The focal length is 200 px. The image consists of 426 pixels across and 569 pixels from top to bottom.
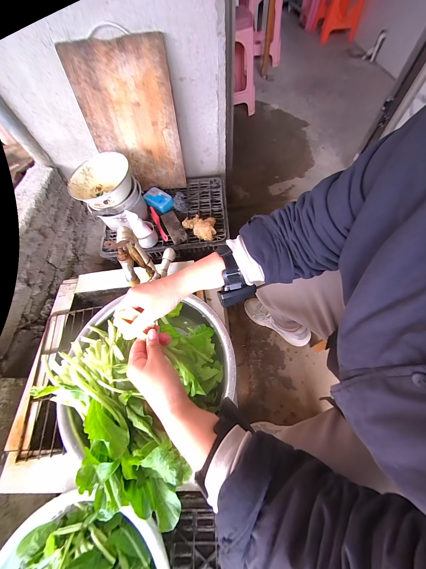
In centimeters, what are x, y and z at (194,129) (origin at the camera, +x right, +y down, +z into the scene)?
(-7.4, -62.8, 79.5)

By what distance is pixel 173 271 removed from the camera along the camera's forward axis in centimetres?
68.2

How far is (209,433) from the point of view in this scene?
0.24 m

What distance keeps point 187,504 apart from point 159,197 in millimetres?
890

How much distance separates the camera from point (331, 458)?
275 millimetres

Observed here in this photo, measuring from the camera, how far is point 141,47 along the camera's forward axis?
54.5 centimetres

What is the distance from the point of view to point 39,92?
629mm

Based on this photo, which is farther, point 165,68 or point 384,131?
point 384,131

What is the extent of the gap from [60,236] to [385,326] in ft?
3.51

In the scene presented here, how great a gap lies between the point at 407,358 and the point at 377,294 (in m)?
0.06

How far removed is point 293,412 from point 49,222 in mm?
1162

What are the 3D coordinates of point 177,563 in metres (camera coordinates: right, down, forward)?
(-0.069, 0.546, 0.384)

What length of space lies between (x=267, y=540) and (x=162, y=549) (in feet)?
0.90

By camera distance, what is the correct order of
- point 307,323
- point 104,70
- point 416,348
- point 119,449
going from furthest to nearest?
point 104,70 → point 307,323 → point 119,449 → point 416,348

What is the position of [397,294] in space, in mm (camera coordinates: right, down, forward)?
(160, 9, 170)

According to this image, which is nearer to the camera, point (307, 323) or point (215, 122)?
point (307, 323)

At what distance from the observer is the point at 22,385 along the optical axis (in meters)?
0.57

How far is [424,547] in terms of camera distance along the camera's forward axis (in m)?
0.13

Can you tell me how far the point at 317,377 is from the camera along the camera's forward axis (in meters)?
0.72

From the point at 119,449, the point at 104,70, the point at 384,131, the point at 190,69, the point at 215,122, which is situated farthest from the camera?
the point at 384,131

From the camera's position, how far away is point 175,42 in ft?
1.87

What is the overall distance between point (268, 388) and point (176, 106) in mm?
1070

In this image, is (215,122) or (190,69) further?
(215,122)
